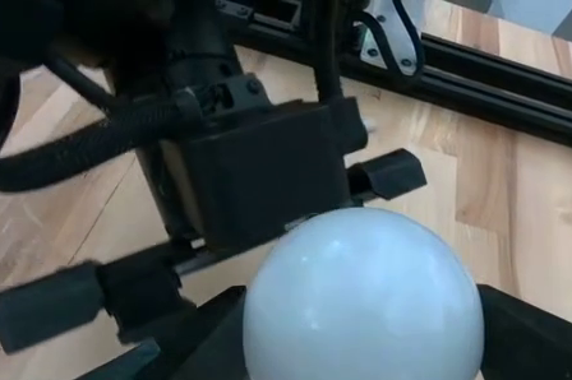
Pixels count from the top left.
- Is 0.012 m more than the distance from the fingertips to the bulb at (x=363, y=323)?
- No
